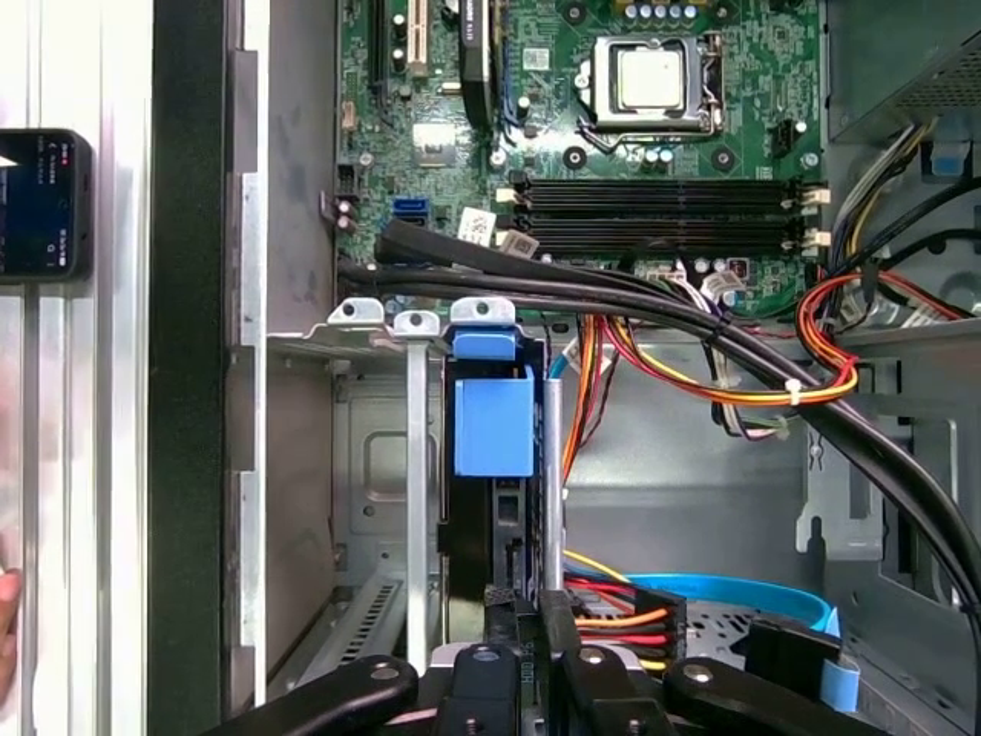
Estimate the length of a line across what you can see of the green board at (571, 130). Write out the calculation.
Actual span ≈ 24.0 cm
Endpoints: (348, 130), (819, 130)
Apparent span = 819 - 348 = 471 px
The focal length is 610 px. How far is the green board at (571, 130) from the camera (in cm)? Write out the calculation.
Distance from the camera = focal length · actual span / apparent span = 610 · 24.0 / 471 = 31.1 cm
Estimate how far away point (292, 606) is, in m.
0.235
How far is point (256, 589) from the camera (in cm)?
15.4
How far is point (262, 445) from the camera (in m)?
0.155
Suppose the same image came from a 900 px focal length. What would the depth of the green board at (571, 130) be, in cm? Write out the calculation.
Distance from the camera = focal length · actual span / apparent span = 900 · 24.0 / 471 = 45.9 cm
